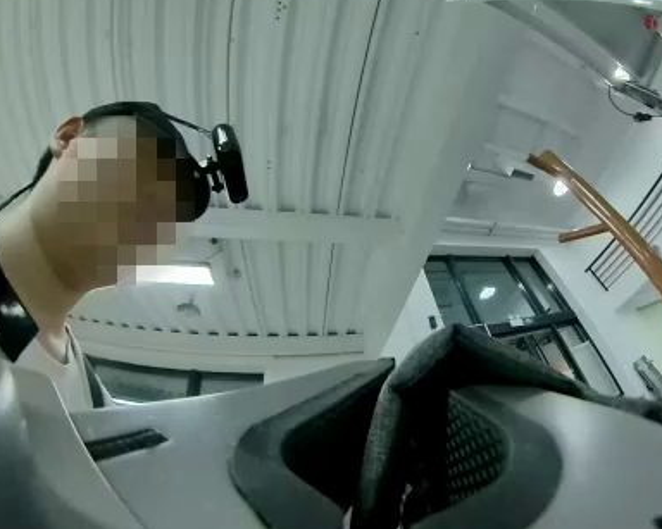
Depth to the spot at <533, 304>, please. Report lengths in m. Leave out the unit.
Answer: 4.153
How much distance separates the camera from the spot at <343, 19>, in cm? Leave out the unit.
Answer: 102.3
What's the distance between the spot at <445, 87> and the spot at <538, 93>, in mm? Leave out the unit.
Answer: 2956
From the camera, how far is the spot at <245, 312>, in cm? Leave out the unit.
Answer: 296.0
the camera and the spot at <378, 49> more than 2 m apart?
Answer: no
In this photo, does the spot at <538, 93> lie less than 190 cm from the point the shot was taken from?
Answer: no
